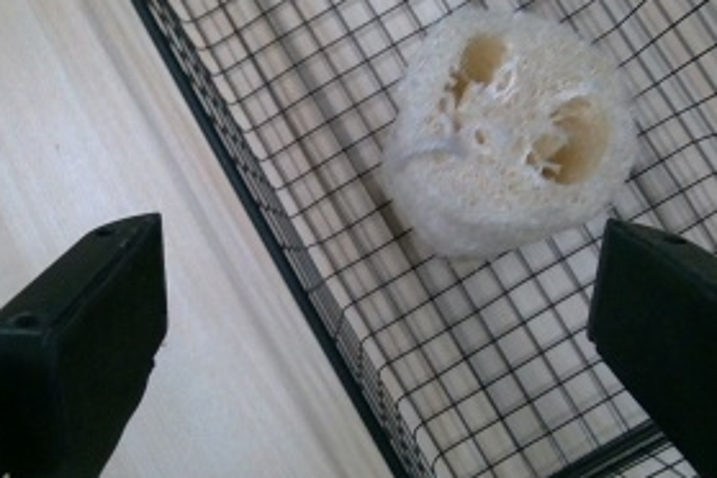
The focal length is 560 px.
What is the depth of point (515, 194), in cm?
13.1
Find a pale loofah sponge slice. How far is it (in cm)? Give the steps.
Pixel: (510, 127)
Endpoints: (396, 115), (629, 166)
Size in pixels = √((629 − 396)² + (166 − 115)²) = 239 px
Actual size ≈ 5.9 cm
Depth = focal length × actual size / size in pixels = 560 × 5.9 / 239 = 13.8 cm
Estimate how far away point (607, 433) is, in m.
0.205
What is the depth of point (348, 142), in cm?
22.2
